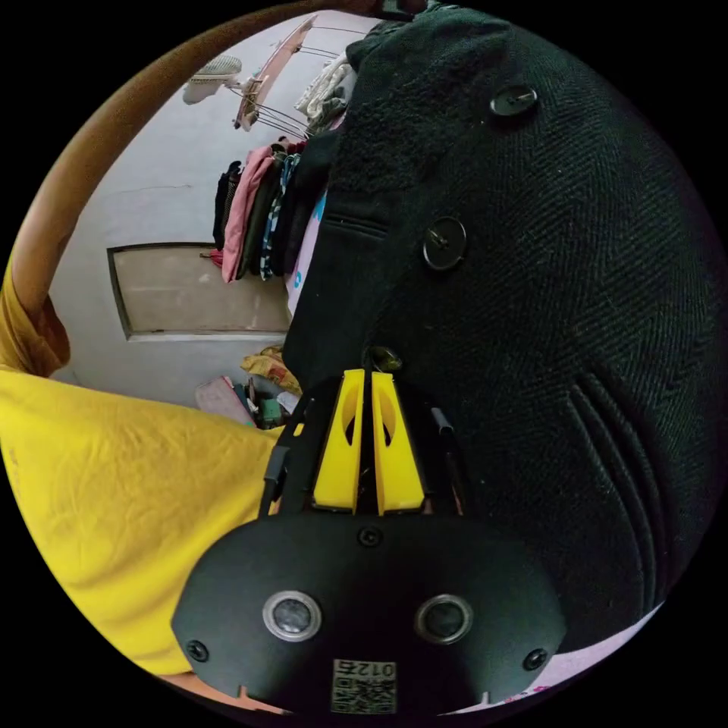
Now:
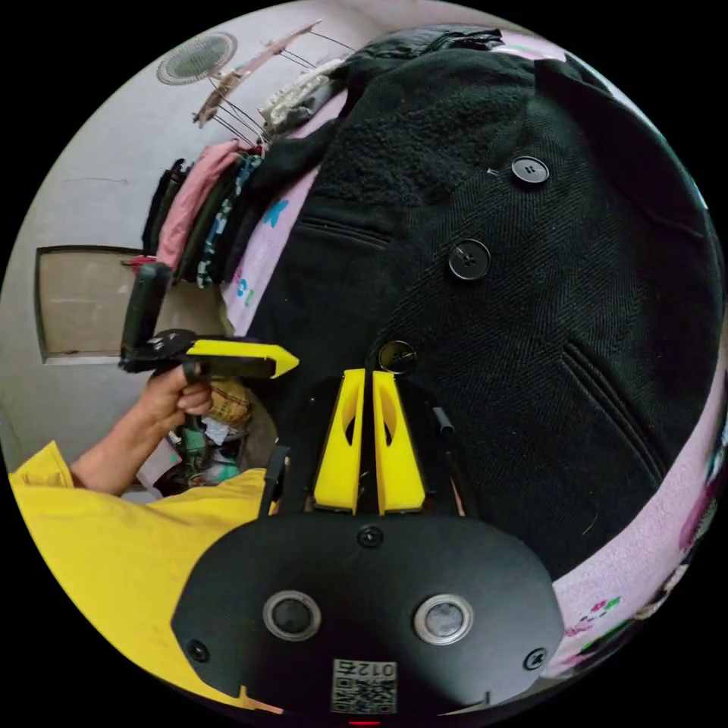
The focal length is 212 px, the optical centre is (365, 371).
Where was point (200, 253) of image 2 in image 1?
[260, 250]
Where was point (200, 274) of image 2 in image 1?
[262, 268]
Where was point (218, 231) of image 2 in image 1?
[272, 229]
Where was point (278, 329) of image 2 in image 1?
[313, 323]
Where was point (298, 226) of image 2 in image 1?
[323, 223]
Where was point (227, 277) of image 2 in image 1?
[288, 270]
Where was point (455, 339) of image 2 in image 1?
[431, 344]
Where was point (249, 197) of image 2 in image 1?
[296, 194]
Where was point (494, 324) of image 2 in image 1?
[472, 328]
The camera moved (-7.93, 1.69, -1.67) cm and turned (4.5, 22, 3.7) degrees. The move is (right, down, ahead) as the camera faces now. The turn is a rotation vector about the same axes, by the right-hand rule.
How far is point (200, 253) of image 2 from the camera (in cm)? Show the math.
Same point in image 1: (260, 250)
Lens distortion: too large to triangulate
Estimated depth: about 42.5 cm
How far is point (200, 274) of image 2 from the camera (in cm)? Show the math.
Same point in image 1: (262, 268)
Lens distortion: too large to triangulate
Estimated depth: about 45.3 cm
